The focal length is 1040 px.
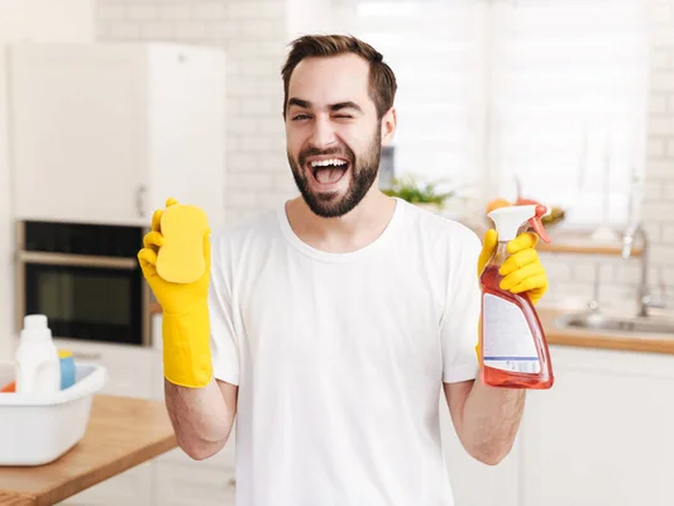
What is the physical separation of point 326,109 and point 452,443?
71.1 inches

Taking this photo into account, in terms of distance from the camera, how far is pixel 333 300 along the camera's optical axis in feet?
5.82

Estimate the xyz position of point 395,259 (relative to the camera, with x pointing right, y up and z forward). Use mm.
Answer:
(100, -12, 1787)

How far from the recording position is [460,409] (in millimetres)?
1780

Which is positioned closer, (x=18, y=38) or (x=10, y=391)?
(x=10, y=391)

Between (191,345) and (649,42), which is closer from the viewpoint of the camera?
(191,345)

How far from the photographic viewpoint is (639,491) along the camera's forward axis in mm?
3085

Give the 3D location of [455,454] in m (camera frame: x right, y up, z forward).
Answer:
(0.38, -0.64, 3.28)

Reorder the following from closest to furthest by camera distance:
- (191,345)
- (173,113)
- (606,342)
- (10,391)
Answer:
1. (191,345)
2. (10,391)
3. (606,342)
4. (173,113)

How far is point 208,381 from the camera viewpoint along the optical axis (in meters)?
1.73

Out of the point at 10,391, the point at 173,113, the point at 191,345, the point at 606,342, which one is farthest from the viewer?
the point at 173,113

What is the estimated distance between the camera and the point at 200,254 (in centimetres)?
165

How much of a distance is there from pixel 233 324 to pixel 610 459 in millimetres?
1707

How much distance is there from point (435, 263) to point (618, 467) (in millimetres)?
1603

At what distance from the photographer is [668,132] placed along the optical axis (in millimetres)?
4160

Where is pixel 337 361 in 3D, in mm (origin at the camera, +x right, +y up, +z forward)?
(0, -183, 1760)

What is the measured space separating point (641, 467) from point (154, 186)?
6.78 ft

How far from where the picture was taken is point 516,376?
1576 mm

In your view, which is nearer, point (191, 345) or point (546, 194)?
point (191, 345)

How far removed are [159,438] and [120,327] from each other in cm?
181

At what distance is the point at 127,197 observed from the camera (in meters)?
4.04

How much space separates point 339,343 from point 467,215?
9.32ft

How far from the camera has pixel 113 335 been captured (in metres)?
4.09
